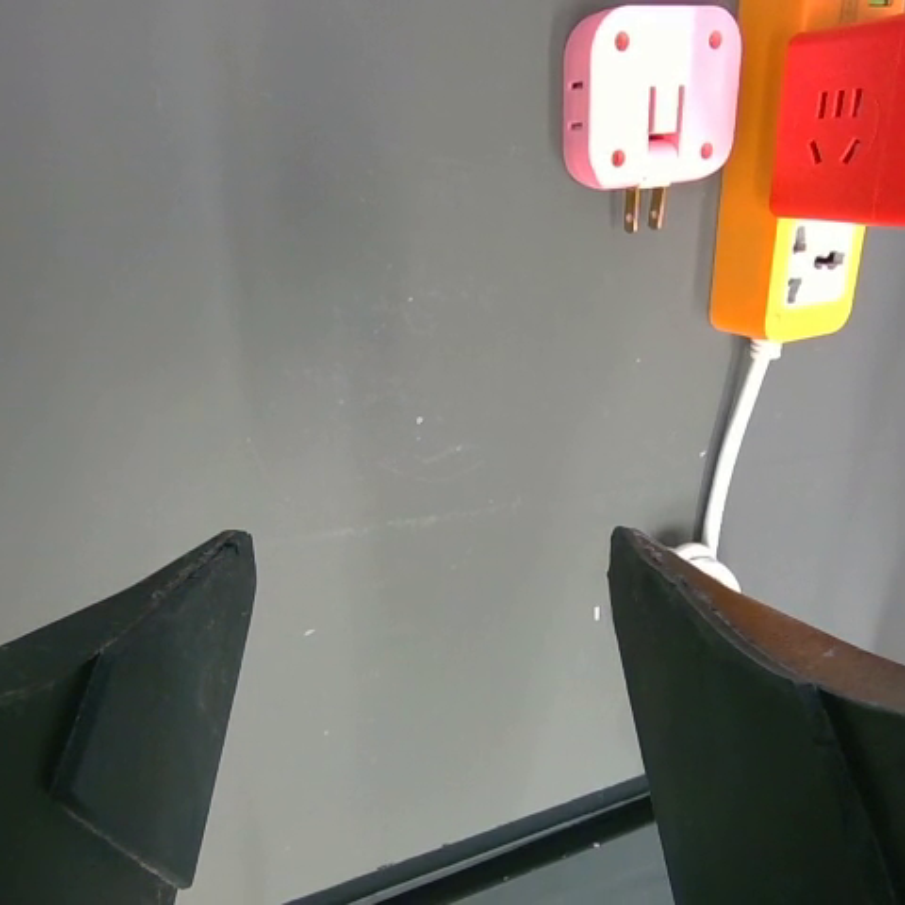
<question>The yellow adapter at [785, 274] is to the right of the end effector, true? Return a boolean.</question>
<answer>true</answer>
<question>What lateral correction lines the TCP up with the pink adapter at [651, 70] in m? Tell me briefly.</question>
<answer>For the pink adapter at [651, 70]: 0.074 m to the right.</answer>
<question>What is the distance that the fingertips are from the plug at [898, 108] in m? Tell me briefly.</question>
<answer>0.195 m, roughly.</answer>
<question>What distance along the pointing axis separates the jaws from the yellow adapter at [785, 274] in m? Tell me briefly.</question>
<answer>Around 0.156 m forward.</answer>
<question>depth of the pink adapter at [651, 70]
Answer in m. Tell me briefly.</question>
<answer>Roughly 0.246 m from the viewpoint.</answer>
